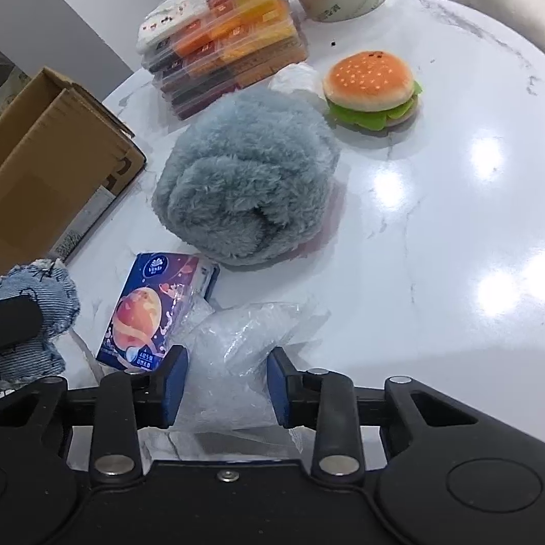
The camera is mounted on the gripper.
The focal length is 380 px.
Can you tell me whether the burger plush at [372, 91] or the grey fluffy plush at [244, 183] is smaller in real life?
burger plush
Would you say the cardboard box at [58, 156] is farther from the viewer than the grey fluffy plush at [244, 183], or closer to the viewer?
farther
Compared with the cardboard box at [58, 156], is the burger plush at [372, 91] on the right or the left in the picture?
right
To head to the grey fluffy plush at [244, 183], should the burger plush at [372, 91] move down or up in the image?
down
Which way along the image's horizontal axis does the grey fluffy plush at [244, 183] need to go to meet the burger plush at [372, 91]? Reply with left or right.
right
